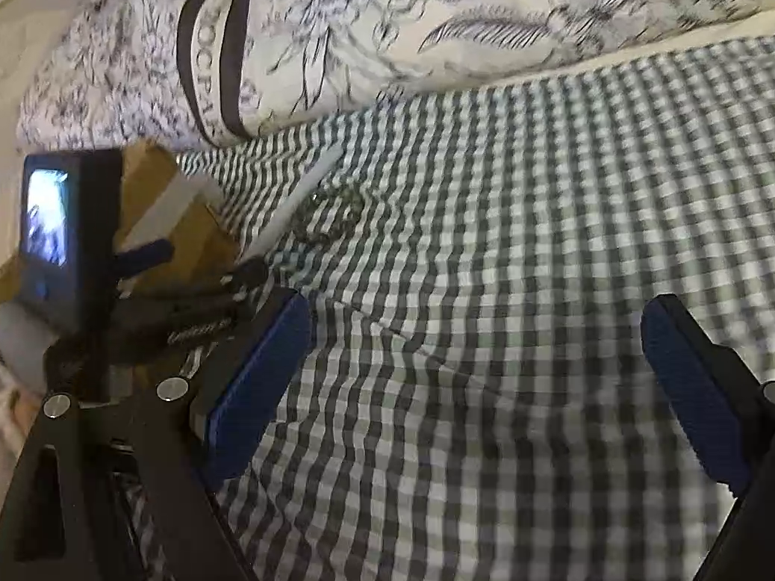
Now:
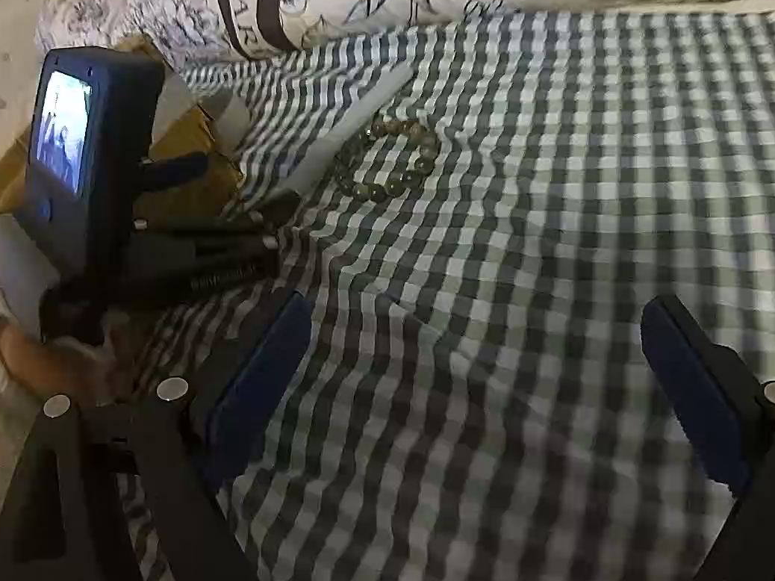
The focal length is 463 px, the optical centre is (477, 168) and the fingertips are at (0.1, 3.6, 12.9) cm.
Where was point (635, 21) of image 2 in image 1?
[500, 92]
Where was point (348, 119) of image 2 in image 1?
[299, 190]
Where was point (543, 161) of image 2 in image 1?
[432, 205]
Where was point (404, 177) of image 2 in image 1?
[340, 225]
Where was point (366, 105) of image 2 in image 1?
[311, 178]
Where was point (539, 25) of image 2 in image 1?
[431, 105]
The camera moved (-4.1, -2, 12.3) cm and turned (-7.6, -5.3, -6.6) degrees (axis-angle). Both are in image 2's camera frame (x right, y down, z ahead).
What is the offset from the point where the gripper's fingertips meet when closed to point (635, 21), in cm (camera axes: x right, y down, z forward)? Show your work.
Same point in image 1: (500, 92)
Lens distortion: too large to triangulate
Depth by eye: about 31.8 cm
Right of the camera: about 11.7 cm
Down from the camera: about -11.0 cm
Offset = (right, down, depth) - fingertips = (11.7, -11.0, 31.8) - (0.1, 3.6, 12.9) = (11.6, -14.6, 18.9) cm
Between the fingers? no
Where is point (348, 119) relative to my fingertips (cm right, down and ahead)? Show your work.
Same point in image 1: (299, 190)
Lens distortion: small
Without the rotation = (299, 190) rotated by (7.6, 5.3, 6.6) degrees = (348, 111)
Disparity in y = 111 - 119 = -8 px, too small to triangulate
Depth by eye: about 33.4 cm
Right of the camera: about -9.6 cm
Down from the camera: about -3.7 cm
Offset = (right, down, depth) - fingertips = (-9.6, -3.7, 33.4) - (0.1, 3.6, 12.9) = (-9.7, -7.3, 20.5) cm
Between the fingers? no
